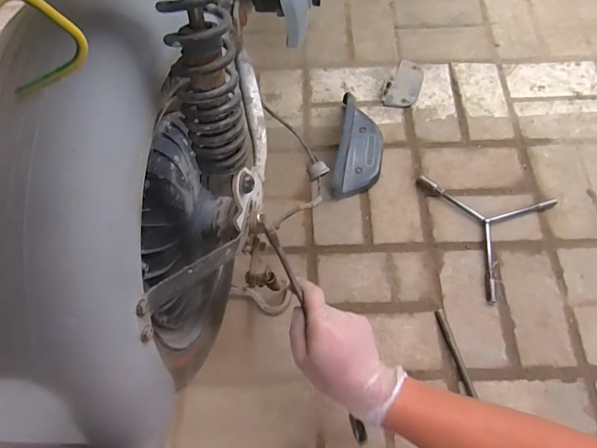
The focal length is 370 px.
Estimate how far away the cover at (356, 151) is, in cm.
64.1
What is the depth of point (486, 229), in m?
0.613
